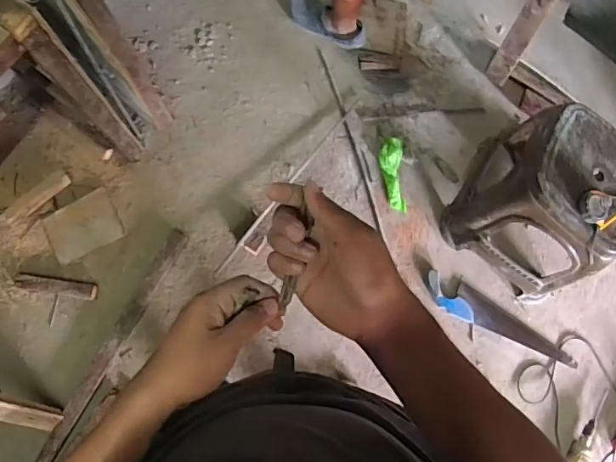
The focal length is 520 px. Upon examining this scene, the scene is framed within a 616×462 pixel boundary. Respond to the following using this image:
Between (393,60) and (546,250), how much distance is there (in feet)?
2.304

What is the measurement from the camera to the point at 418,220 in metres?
1.443

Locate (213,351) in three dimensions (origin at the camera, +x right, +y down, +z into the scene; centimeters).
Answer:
(-7.2, 9.2, 38.9)

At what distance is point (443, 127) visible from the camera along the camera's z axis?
1519 mm

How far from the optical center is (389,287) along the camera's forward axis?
1.287ft

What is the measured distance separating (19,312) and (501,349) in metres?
1.385

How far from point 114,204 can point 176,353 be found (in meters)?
1.130

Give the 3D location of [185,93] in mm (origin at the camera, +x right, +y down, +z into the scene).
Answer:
(-346, -419, 1488)

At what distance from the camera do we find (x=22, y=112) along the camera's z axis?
145.3 centimetres

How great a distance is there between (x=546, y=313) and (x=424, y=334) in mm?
1205

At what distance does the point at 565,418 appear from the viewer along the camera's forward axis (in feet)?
4.370

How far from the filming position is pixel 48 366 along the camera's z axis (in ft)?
4.313

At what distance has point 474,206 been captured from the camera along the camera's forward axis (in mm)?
1305

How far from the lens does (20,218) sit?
4.426ft

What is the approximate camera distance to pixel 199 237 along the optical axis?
4.609 feet

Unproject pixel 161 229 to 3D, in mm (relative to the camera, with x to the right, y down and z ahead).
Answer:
(-403, -10, 1406)
